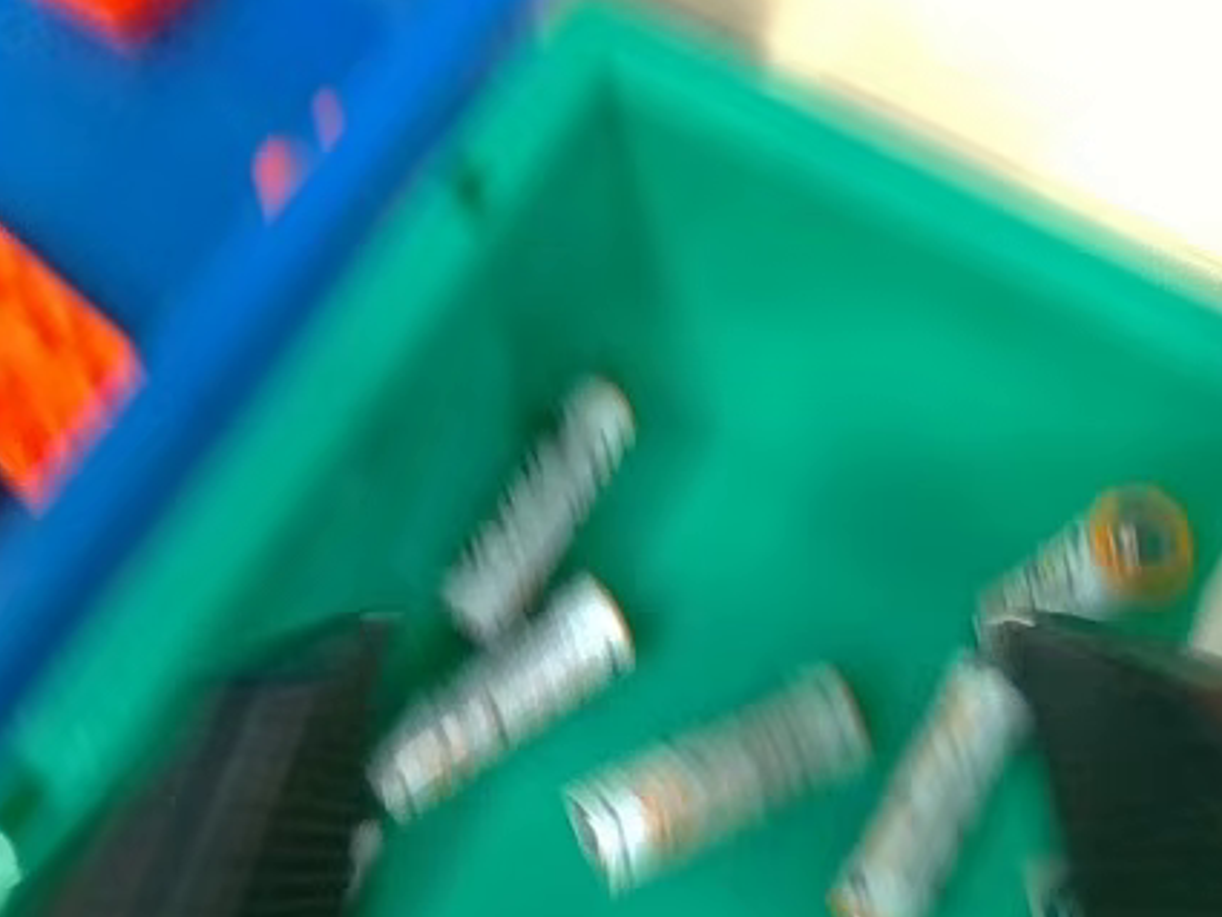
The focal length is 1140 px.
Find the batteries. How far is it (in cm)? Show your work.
Pixel: (714, 768)
Edge pixels: (581, 847), (859, 708)
Span in pixels = √((859 − 581)² + (847 − 708)²) = 311 px
Actual span ≈ 5.2 cm
Depth = focal length × actual span ÷ span in pixels = 1140 × 5.2 ÷ 311 = 19.1 cm
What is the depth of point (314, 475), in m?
0.13
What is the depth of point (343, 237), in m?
0.17
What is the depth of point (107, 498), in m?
0.15
